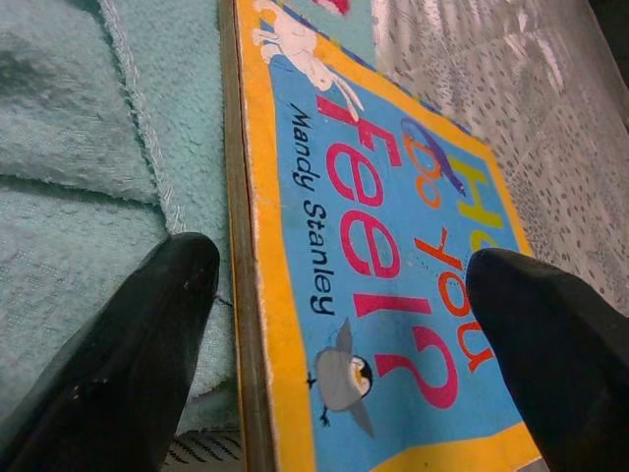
I want to know how far pixel x=293, y=258 is from pixel x=230, y=119. (Unit: mm) 46
Compute the depth difference, pixel x=401, y=223 minus pixel x=52, y=129. (Unit: mm) 63
Is pixel x=85, y=68 nearer the camera than pixel x=571, y=304, or is it the reverse? pixel x=571, y=304
distance from pixel x=85, y=68 to pixel x=571, y=304 in mm? 109
the depth at pixel x=132, y=117 in mm? 97
Based on this photo, what's the distance between pixel x=132, y=117 and pixel x=401, y=223 in mm? 94
